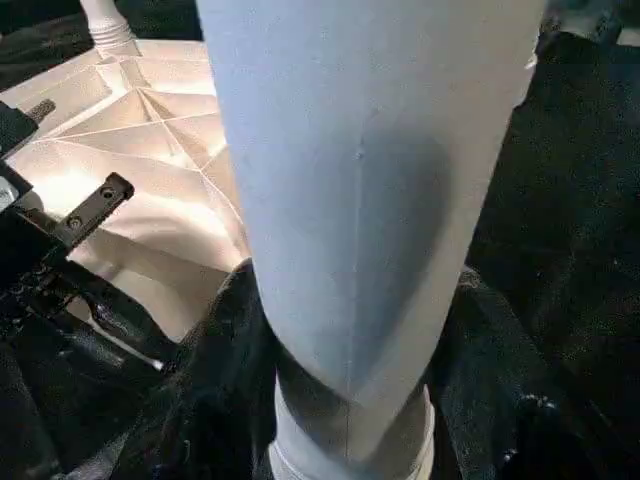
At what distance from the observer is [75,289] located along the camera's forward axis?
0.578 feet

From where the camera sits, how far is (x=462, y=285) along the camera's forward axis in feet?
0.253

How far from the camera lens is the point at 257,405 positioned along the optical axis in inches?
2.64

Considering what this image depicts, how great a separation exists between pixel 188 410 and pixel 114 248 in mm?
251

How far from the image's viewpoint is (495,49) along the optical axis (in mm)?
42

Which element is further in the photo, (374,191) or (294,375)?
(294,375)

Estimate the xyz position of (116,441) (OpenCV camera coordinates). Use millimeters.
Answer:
(-92, 89, 176)

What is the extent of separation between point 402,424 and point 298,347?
0.031 metres

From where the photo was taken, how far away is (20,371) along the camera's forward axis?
205 mm

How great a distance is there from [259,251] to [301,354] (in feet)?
0.070

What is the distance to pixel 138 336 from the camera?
0.181m

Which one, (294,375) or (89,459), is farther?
(89,459)

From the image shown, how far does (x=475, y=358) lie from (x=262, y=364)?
0.037 m

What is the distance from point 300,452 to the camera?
91 millimetres

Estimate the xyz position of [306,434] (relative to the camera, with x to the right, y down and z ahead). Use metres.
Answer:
(-0.003, 0.042, 0.086)

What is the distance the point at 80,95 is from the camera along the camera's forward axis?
16.99 inches

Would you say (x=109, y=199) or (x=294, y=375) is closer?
(x=294, y=375)

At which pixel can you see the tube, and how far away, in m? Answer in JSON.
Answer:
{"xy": [370, 200], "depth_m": 0.051}
